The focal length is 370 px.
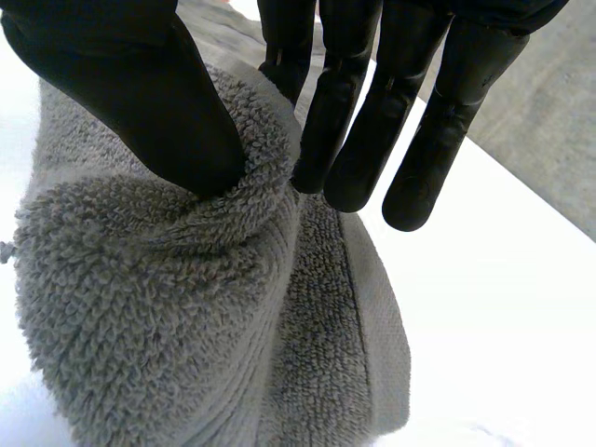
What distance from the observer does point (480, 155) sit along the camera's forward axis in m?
0.59

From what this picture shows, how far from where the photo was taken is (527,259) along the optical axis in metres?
0.37

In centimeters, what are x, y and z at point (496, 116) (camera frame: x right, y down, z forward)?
(34.2, -17.5, 61.6)

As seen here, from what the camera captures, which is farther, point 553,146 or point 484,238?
point 553,146

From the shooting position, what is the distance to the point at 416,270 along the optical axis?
0.856 ft

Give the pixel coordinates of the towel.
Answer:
[159, 308]

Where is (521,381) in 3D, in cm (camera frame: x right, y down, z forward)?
(14.1, 10.0, 22.6)

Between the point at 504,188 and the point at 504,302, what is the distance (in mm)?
288

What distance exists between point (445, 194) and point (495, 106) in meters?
0.33

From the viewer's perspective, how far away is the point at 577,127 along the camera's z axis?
1.779 ft

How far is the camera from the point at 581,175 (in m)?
0.55

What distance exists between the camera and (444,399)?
0.19 metres

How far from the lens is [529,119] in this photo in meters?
0.58

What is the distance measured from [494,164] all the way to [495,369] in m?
0.47

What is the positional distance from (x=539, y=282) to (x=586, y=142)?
33.1 cm

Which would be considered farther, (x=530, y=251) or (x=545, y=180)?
(x=545, y=180)

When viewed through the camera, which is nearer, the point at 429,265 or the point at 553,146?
the point at 429,265

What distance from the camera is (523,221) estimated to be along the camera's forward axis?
1.478 feet
